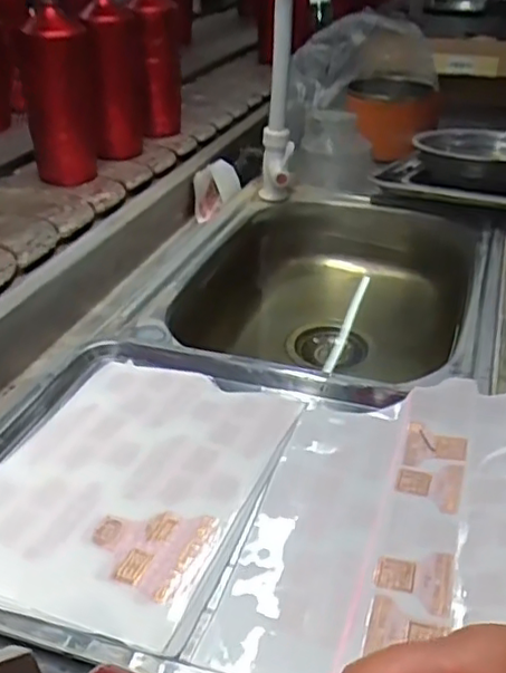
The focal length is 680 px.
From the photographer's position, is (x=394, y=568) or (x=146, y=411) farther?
(x=146, y=411)

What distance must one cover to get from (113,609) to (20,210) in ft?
1.837

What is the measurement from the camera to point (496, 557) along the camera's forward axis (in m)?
0.397

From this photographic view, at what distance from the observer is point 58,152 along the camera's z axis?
87.6cm

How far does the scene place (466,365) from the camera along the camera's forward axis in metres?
0.581

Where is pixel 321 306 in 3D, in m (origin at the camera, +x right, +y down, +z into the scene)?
(0.081, -0.035, 0.809)

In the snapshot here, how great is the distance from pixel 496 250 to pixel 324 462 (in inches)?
17.02

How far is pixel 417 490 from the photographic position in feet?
1.504

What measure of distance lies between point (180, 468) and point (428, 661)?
28.2cm

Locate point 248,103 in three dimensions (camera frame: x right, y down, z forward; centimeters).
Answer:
(-0.7, -41.1, 122.8)

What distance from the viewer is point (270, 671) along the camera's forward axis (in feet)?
1.120

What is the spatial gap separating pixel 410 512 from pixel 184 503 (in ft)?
0.493

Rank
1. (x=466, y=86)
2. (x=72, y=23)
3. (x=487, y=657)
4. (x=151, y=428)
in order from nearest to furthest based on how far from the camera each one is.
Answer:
(x=487, y=657) < (x=151, y=428) < (x=72, y=23) < (x=466, y=86)

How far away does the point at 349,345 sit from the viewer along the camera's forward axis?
74.9 cm

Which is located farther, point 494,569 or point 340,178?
point 340,178

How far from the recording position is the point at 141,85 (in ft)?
3.269

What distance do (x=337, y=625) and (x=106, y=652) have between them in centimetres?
12.5

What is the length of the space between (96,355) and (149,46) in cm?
58.8

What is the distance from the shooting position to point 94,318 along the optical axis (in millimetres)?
729

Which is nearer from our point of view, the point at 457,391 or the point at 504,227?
the point at 457,391

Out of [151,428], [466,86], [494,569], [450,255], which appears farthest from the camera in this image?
[466,86]

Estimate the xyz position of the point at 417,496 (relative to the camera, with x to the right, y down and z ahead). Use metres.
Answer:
(0.112, 0.109, 0.453)

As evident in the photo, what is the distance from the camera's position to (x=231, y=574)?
1.317 ft
